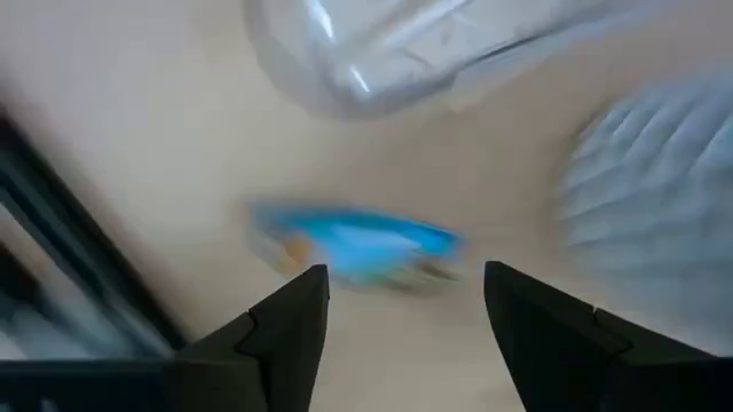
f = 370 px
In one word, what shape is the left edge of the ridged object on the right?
Curved
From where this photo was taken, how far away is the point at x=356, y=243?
approximately 22.6 cm
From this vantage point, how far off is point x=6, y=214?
approximately 21.4 cm
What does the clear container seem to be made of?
It seems to be made of transparent plastic.
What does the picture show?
A blurry view past two black gripper fingers shows a small blue item on a pale surface, with a clear container above it and a ridged, pale grey-blue object on the right.
